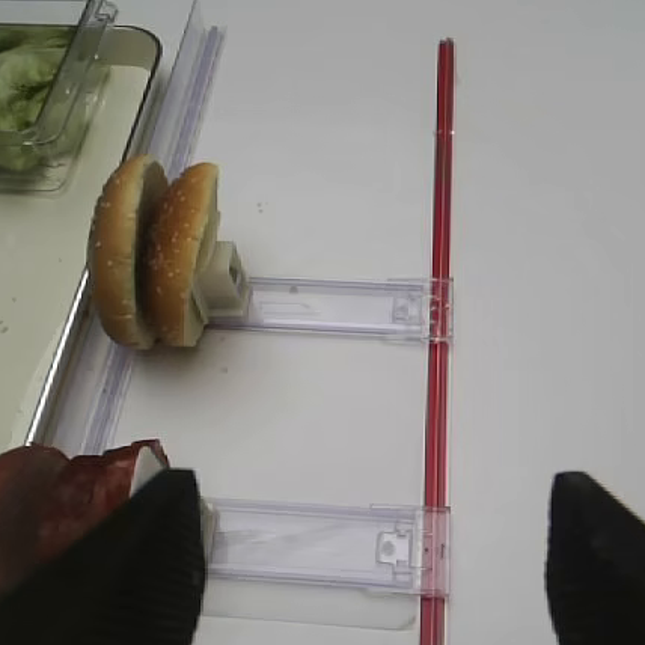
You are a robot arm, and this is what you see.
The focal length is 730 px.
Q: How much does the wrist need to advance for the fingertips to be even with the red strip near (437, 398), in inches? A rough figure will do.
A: 9 inches or so.
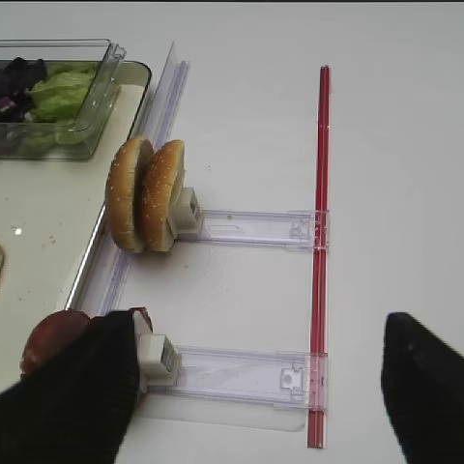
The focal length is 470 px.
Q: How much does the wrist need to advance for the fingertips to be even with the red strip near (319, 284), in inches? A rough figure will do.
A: 9 inches or so.
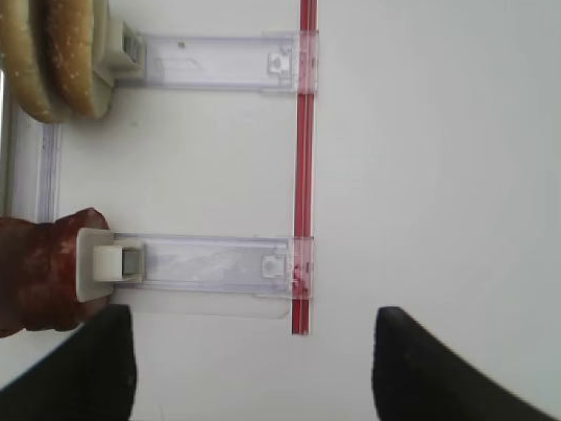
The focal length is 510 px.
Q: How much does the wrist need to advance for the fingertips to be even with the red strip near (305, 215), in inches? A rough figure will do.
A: 8 inches or so.
